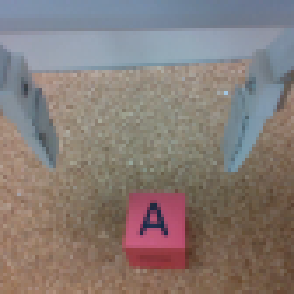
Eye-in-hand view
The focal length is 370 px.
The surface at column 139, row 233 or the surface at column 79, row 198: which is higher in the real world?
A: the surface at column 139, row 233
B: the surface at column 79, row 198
A

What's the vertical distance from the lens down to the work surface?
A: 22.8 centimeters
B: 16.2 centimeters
A

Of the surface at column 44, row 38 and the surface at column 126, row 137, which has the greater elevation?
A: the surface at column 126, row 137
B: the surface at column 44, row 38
B

